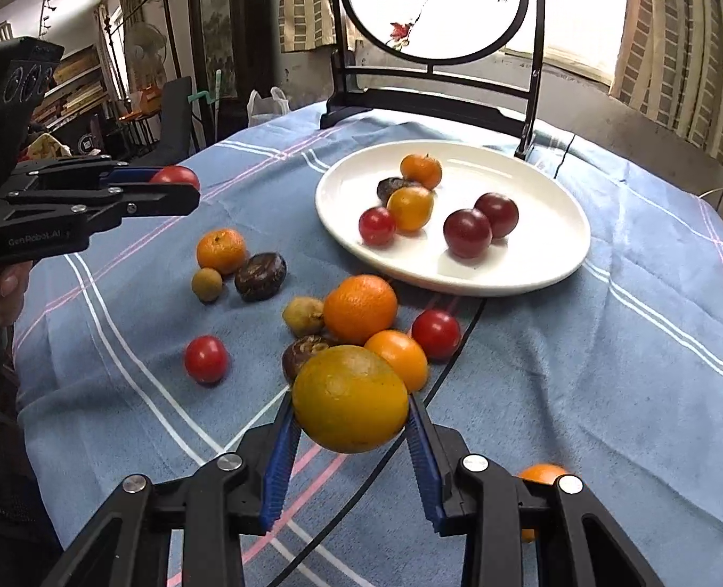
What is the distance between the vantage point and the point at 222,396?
180 millimetres

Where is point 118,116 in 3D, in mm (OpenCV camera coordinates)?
(-2858, -2202, 2688)

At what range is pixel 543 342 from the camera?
0.624 feet

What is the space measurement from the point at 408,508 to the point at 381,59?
1447 mm

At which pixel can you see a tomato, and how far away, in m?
[206, 359], 0.179 m

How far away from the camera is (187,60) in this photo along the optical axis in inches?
56.49

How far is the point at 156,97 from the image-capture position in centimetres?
199.2

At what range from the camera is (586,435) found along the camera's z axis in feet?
0.486

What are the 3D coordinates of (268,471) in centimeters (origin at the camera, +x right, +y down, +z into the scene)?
(-2.4, 4.5, 7.2)

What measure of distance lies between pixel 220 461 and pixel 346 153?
427 millimetres

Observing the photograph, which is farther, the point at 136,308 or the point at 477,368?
the point at 136,308

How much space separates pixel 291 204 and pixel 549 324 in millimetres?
268

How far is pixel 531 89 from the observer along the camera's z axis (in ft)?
1.178

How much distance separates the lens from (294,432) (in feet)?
0.336

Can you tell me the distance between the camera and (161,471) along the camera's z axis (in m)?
0.140

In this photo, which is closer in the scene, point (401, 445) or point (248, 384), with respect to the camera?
point (401, 445)

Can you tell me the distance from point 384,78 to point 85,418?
1437 mm

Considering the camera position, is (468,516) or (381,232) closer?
(468,516)

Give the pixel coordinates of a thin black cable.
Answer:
(453, 361)
